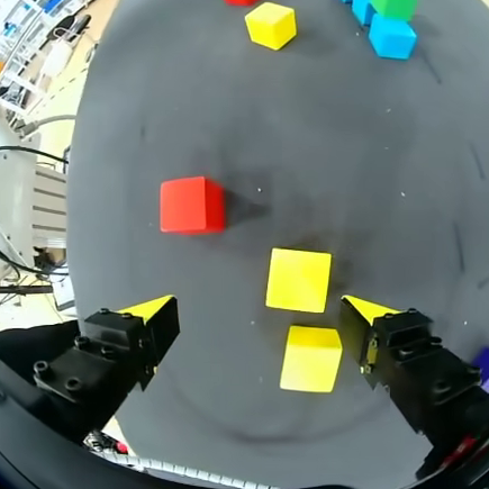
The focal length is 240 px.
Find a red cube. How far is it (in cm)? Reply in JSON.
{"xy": [190, 200], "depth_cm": 12.8}
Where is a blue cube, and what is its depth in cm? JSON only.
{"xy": [392, 38], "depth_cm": 12.9}
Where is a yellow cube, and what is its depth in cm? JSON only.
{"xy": [271, 21], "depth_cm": 13.9}
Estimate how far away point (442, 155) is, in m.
0.135
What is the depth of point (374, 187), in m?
0.142
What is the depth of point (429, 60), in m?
0.144
